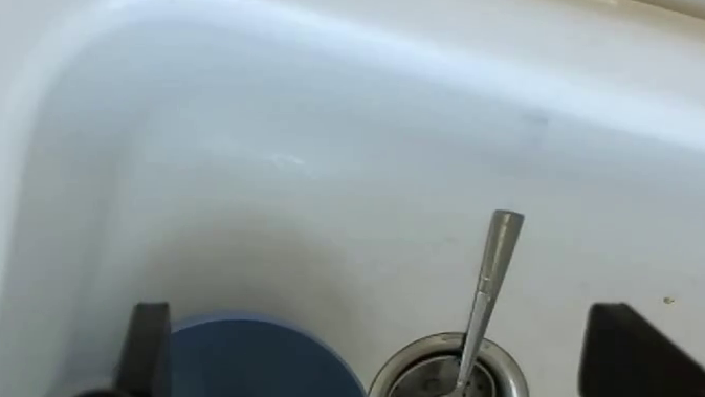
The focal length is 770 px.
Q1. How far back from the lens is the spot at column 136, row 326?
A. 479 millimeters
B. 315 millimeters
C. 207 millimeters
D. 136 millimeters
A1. D

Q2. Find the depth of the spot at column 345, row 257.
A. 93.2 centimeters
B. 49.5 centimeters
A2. B

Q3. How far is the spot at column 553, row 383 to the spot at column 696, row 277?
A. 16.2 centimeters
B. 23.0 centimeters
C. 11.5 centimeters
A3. C

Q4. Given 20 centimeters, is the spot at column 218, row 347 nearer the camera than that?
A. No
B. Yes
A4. A

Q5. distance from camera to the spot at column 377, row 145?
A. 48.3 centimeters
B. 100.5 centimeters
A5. A

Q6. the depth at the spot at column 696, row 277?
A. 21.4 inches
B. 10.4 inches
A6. A

